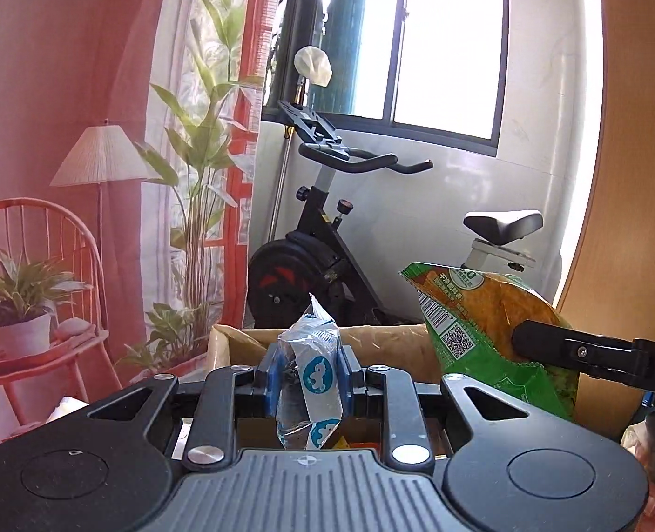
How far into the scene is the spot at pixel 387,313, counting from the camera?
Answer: 106.0cm.
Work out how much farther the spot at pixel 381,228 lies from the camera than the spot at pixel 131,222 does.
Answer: 69.5cm.
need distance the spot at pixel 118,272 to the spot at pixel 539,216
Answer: 104.8cm.
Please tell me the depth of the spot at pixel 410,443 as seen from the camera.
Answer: 6.4cm.
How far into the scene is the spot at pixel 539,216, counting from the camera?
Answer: 78.6cm.
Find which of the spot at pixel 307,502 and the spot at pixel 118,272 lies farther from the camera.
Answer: The spot at pixel 118,272.
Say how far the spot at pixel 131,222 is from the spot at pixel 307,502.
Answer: 78.9cm.
